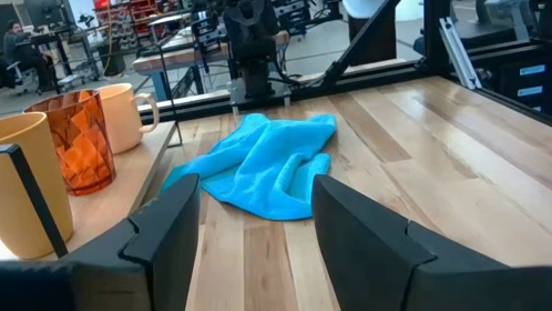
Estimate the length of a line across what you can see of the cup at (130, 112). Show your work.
Physical size ≈ 9.5 cm
Endpoints: (125, 83), (137, 144)
Size in pixels = √((137 − 125)² + (144 − 83)²) = 62 px
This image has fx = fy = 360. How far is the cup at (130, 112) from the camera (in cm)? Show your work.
Distance from the camera = focal length × physical size ÷ size in pixels = 360 × 9.5 ÷ 62 = 55.2 cm
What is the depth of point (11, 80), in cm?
434.8
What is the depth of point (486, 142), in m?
0.460
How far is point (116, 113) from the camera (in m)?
0.526
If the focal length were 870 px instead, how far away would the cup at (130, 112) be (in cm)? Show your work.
Distance from the camera = focal length × physical size ÷ size in pixels = 870 × 9.5 ÷ 62 = 133.3 cm
